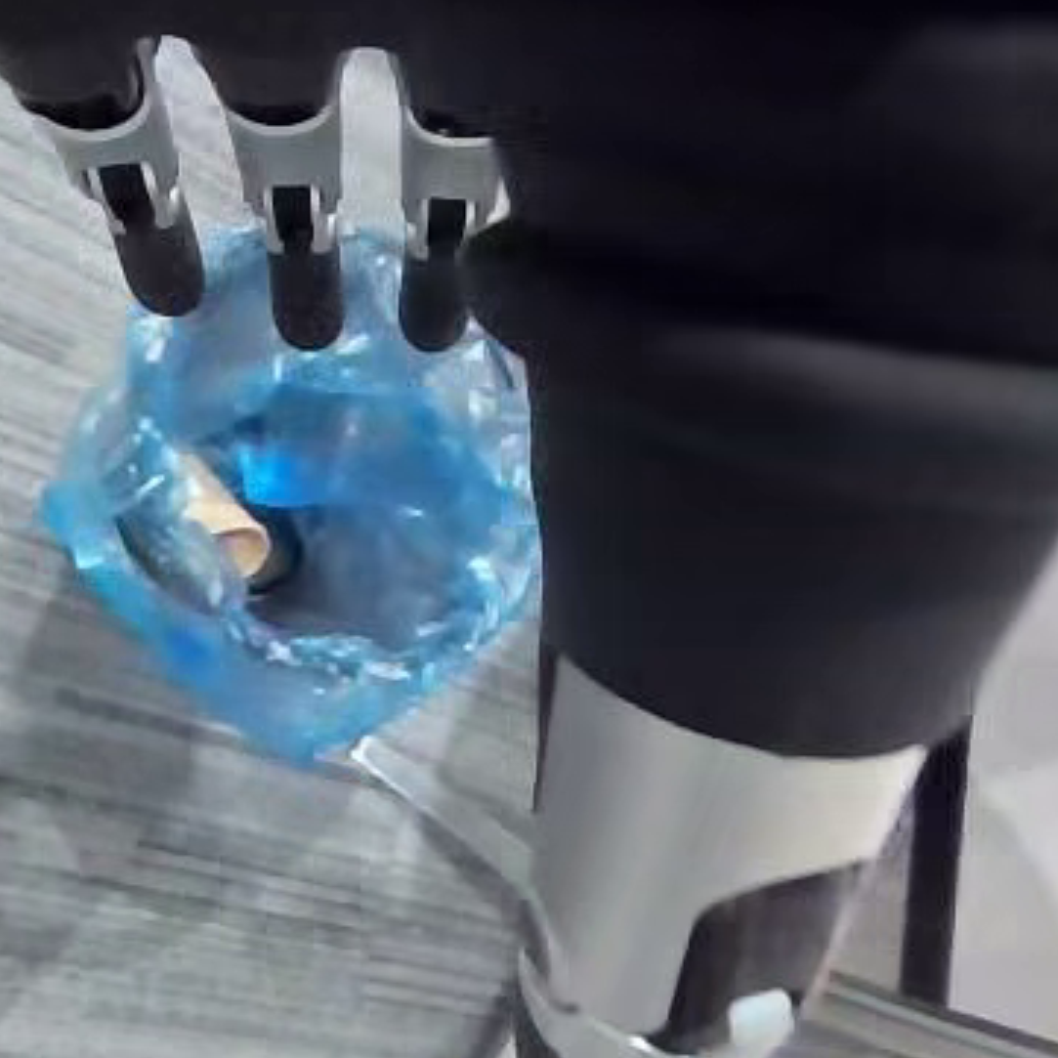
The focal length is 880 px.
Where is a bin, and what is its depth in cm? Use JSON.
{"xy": [303, 514], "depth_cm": 58.1}
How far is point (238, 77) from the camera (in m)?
0.10
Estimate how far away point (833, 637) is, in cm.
6.3
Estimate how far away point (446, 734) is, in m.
0.66
